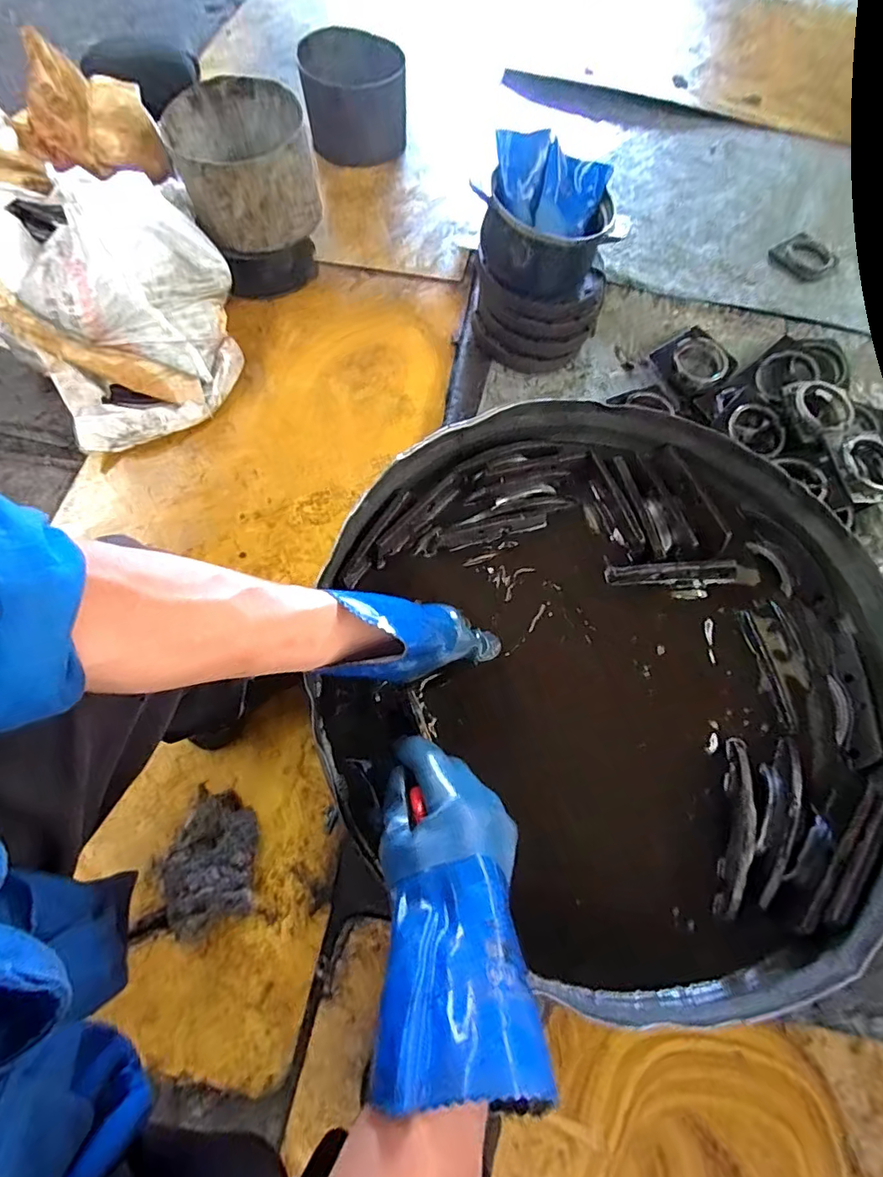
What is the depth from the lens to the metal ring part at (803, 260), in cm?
136.2
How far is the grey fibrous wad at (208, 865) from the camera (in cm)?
75.9
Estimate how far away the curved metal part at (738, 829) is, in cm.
47.8
